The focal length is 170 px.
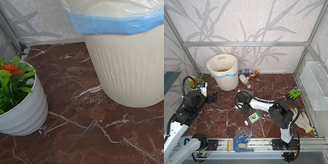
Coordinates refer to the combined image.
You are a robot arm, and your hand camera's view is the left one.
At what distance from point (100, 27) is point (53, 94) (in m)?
0.30

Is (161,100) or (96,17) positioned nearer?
(96,17)

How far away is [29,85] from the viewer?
383mm

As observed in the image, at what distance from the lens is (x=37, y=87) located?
1.256 ft

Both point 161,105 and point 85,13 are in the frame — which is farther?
point 161,105

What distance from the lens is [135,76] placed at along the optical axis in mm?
307

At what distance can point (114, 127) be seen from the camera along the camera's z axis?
39.6 cm

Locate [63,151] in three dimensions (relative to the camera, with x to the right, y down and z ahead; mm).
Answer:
(-33, 138, 400)

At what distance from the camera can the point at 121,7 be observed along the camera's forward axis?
0.649 ft

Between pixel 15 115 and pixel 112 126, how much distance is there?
0.626 ft

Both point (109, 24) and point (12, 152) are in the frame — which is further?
point (12, 152)

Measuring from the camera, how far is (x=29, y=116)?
1.270 feet

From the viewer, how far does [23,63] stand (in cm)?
39.6

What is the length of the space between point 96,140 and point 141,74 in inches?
7.00

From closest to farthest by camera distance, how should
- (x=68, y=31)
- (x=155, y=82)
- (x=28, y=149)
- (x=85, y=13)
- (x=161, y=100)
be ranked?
(x=85, y=13), (x=155, y=82), (x=161, y=100), (x=28, y=149), (x=68, y=31)

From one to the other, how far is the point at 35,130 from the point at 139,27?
1.089 ft

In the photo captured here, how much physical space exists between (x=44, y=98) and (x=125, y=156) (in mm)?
213

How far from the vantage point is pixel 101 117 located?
1.378 feet

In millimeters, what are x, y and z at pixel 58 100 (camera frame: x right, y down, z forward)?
(-52, 44, 482)

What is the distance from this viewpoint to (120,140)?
0.38 m

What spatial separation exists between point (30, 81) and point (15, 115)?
0.208 ft

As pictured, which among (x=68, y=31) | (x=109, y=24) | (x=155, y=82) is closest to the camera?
(x=109, y=24)

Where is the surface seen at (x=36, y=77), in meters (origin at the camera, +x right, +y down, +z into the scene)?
(-0.082, -0.009, 0.382)
